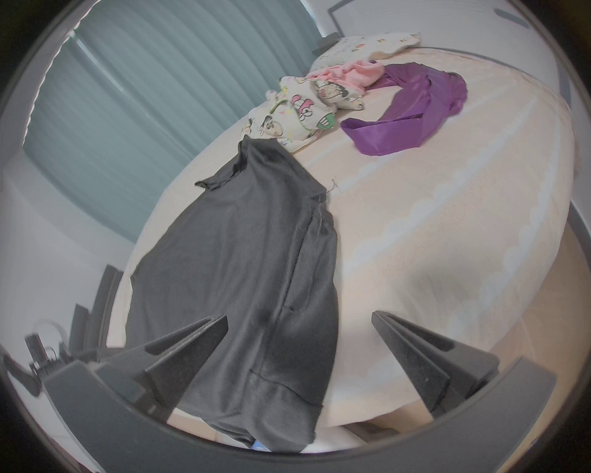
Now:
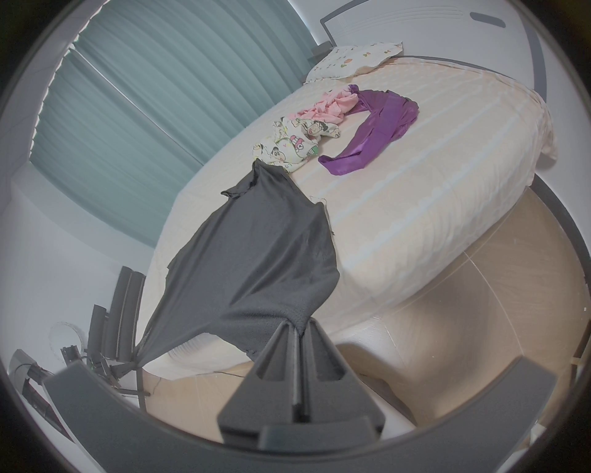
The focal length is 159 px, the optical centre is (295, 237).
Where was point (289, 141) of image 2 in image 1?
[290, 105]
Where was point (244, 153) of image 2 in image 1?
[234, 140]
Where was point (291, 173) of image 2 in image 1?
[292, 153]
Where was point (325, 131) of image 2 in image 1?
[344, 98]
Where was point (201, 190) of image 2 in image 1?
[183, 185]
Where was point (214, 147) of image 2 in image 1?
[206, 140]
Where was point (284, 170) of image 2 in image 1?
[281, 147]
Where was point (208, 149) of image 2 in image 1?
[200, 143]
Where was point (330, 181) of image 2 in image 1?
[361, 165]
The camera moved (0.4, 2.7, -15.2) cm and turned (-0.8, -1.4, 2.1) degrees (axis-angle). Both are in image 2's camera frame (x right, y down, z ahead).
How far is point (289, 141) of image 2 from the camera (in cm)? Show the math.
In image 1: (290, 105)
Lens distortion: too large to triangulate
Estimated depth: about 35.3 cm
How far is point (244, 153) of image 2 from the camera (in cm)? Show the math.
In image 1: (234, 140)
Lens distortion: too large to triangulate
Estimated depth: about 72.5 cm
